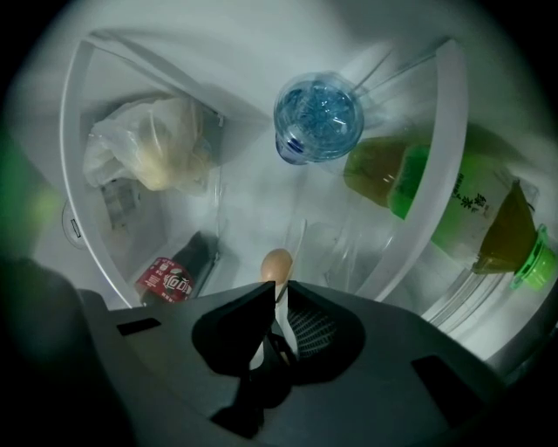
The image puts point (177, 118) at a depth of 0.115 m.
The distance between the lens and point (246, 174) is 0.300 m.
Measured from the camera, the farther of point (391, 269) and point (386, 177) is point (391, 269).
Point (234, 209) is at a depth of 0.340 m.
